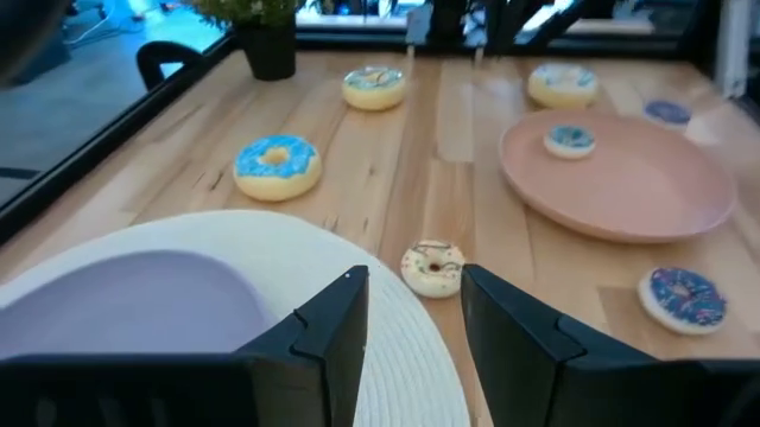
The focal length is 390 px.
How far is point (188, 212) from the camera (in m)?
0.346
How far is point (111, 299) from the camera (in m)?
0.264
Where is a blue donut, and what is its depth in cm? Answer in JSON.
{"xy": [252, 166], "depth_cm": 34.7}
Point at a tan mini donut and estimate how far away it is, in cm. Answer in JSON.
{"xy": [434, 259], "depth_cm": 27.6}
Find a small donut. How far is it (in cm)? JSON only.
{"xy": [278, 164], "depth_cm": 35.2}
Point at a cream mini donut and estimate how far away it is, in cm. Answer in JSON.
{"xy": [373, 83], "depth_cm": 47.2}
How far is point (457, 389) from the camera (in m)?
0.222
